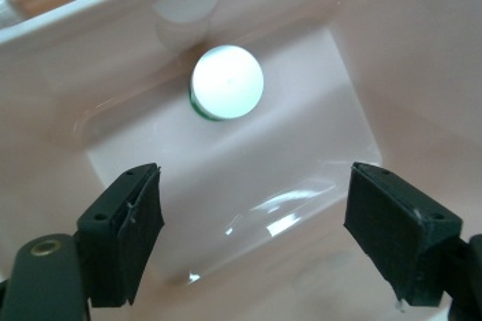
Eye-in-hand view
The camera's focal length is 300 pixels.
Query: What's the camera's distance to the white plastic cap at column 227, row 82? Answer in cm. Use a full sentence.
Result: Seen from the camera, the white plastic cap at column 227, row 82 lies at a depth of 16.4 cm.
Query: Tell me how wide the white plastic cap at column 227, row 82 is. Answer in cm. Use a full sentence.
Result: Width-wise, the white plastic cap at column 227, row 82 comes in at 4.1 cm.
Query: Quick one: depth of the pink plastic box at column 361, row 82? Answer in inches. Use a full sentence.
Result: The pink plastic box at column 361, row 82 has a depth from the camera of 9.0 in.
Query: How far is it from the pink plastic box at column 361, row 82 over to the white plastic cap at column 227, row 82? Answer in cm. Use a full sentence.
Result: The distance of the pink plastic box at column 361, row 82 from the white plastic cap at column 227, row 82 is about 12.3 cm.
